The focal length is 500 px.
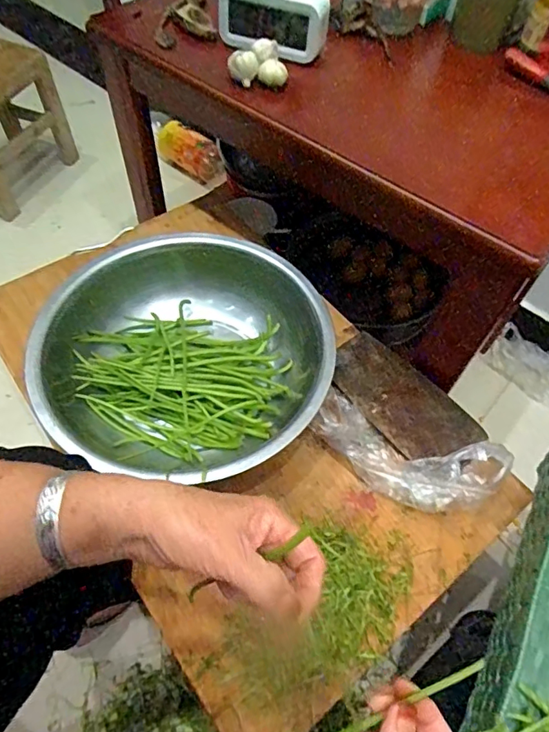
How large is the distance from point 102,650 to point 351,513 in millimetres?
417

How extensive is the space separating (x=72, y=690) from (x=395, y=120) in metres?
0.89

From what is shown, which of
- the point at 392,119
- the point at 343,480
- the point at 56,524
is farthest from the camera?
the point at 392,119

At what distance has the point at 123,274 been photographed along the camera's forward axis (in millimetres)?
643

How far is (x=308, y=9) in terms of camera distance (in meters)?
0.57

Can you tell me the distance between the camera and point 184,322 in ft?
2.25

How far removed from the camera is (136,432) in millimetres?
594

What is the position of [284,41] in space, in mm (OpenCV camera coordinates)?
(12, -412, 625)

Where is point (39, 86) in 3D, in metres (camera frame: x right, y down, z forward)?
(-0.515, -0.613, 1.084)

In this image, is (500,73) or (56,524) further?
(500,73)

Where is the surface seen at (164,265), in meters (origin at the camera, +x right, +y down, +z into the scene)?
(-0.145, -0.133, 0.656)

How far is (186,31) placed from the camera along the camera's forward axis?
2.140 ft

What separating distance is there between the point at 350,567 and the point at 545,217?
0.52 m

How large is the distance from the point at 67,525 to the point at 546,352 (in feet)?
3.04

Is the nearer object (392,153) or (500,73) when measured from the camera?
(500,73)

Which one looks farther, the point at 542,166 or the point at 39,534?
the point at 542,166

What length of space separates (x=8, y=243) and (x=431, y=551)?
3.633ft

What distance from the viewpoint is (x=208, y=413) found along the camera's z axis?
591mm

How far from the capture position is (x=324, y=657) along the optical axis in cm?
46.5

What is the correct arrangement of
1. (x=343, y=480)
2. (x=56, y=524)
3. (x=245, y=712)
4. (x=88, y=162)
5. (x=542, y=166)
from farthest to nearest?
(x=88, y=162), (x=542, y=166), (x=343, y=480), (x=245, y=712), (x=56, y=524)

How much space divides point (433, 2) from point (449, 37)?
0.162 feet

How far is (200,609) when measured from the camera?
1.649 feet

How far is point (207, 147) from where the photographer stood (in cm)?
118.3
